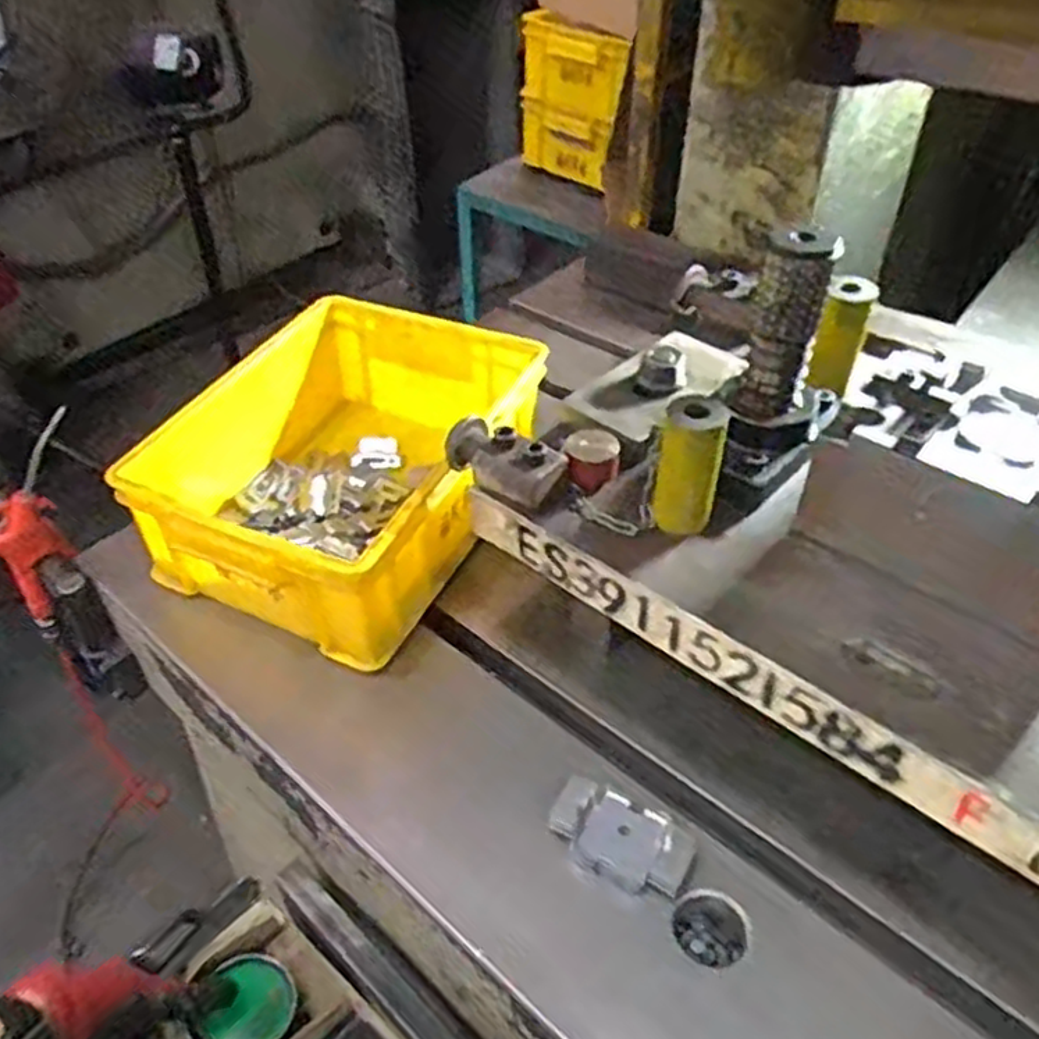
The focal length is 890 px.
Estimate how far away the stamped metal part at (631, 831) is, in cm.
58.7
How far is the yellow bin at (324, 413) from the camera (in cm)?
82.9
